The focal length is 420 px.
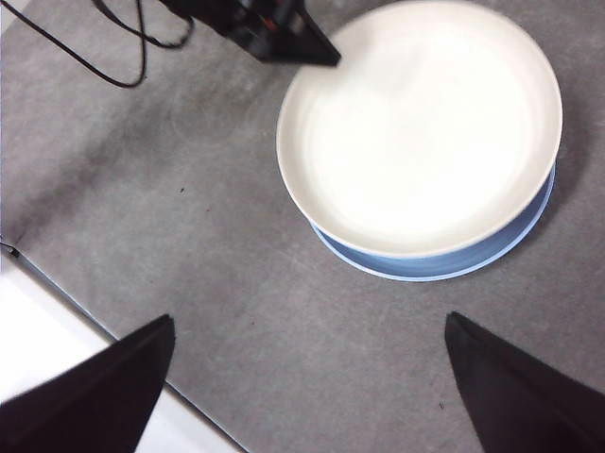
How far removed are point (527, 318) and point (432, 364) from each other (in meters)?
0.075

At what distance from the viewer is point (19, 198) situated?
0.515 meters

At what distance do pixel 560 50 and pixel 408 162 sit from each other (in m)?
0.172

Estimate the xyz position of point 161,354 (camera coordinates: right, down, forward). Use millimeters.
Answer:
(-39, 34, 112)

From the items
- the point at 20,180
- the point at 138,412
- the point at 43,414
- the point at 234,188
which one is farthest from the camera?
the point at 20,180

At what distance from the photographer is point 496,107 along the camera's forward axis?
12.86 inches

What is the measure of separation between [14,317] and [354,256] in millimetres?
366

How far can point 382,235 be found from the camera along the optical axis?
33.2 cm

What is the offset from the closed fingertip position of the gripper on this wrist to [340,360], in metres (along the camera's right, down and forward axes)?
(0.023, 0.076, 0.209)

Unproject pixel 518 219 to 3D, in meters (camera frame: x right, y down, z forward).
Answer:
(0.152, -0.004, 0.312)

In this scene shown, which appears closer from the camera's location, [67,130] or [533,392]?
[533,392]

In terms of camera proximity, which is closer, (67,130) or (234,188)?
(234,188)

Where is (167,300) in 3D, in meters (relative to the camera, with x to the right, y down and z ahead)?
(-0.133, 0.071, 0.400)

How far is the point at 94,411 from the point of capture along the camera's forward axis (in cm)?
8.5

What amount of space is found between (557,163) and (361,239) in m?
0.163

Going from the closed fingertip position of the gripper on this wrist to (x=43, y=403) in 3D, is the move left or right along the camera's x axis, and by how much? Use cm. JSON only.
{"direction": "left", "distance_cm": 4.9}

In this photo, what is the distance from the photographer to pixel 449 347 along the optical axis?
11.9 centimetres

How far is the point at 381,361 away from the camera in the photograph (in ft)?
1.059

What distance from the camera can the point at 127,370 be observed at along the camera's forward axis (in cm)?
9.6

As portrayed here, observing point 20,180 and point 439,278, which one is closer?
point 439,278

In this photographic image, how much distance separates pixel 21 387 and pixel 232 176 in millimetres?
288

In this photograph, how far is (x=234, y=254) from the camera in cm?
39.6

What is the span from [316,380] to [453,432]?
10.3 centimetres

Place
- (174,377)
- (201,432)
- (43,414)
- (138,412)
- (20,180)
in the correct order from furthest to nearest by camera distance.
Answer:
1. (20,180)
2. (174,377)
3. (201,432)
4. (138,412)
5. (43,414)

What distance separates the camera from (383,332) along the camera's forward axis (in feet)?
1.083

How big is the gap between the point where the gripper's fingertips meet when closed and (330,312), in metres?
0.230

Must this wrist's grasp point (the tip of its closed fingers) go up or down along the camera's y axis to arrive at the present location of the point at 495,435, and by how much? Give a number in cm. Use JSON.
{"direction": "down", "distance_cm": 1.8}
